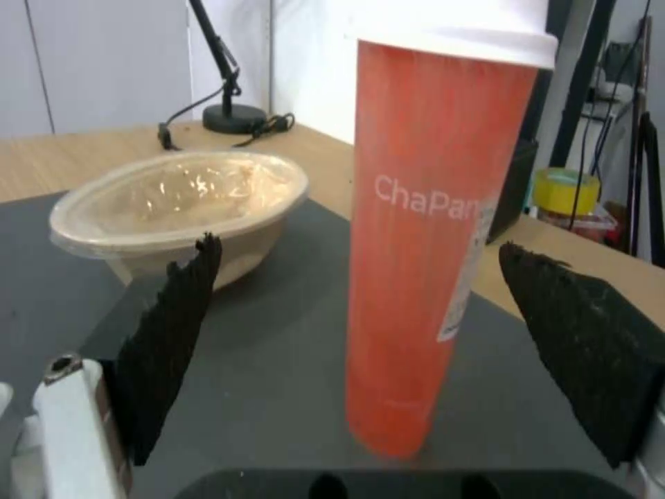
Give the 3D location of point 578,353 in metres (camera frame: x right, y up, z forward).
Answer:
(0.065, -0.021, 0.089)

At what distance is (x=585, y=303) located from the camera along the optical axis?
0.086 meters

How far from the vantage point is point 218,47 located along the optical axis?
0.750 metres

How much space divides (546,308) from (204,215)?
307 mm

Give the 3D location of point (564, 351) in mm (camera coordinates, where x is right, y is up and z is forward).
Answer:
(65, -22, 94)

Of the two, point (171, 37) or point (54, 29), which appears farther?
point (171, 37)

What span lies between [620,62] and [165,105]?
2.130 metres

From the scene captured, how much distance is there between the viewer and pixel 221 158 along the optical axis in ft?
1.187

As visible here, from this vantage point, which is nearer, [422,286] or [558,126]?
[422,286]

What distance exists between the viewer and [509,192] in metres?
0.447

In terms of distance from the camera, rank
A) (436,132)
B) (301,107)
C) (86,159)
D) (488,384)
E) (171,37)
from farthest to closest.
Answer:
(171,37) > (301,107) > (86,159) > (488,384) > (436,132)

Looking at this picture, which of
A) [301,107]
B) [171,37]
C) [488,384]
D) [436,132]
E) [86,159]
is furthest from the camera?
[171,37]

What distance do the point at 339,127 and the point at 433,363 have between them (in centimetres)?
64.8

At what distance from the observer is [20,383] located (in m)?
0.207

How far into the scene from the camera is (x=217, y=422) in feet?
0.658

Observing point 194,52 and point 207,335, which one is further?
point 194,52

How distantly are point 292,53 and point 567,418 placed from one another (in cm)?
78.9

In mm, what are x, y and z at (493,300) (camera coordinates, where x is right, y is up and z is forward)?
(161, -40, 338)

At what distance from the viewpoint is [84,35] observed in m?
0.934

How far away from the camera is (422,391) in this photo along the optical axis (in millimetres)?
180

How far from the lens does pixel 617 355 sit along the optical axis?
0.078m

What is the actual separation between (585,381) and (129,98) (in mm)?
1278

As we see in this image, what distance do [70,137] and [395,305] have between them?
0.677 meters
